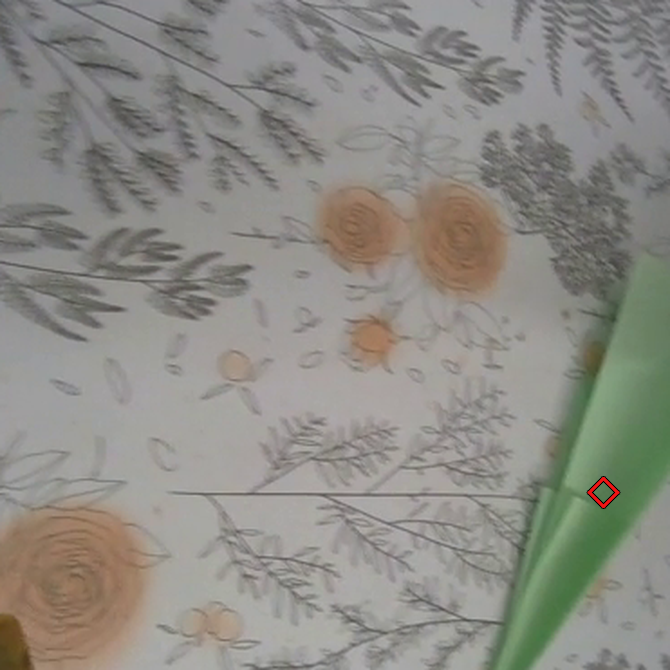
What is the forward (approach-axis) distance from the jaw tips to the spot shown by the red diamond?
Only counting the approach direction, the spot shown by the red diamond is forward of the fingertip plane by 17.0 cm.
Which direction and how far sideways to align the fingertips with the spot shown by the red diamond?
The lateral offset of the spot shown by the red diamond from the gripper fingertips is 10.0 cm to the right.
